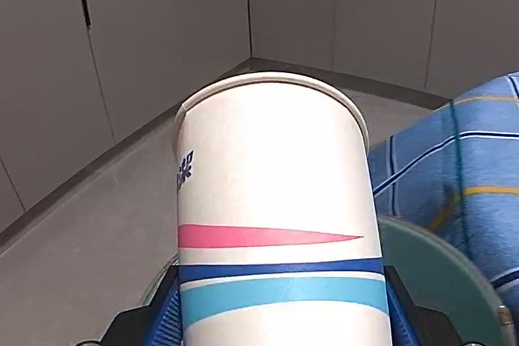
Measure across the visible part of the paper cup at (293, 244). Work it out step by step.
Actual size ≈ 4.9 cm
Endpoints: (178, 254), (378, 237)
Size in pixels = √((378 − 178)² + (254 − 237)²) = 201 px
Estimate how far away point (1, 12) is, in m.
0.782
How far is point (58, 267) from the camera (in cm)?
98.3
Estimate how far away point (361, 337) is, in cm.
8.0
